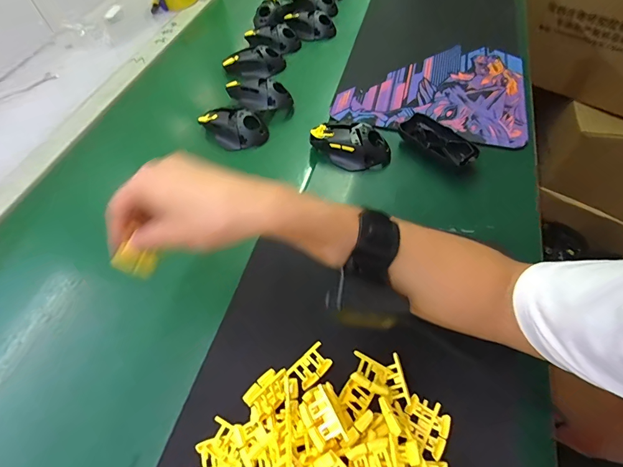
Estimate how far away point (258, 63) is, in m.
0.648
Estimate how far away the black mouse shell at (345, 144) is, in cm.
51.1
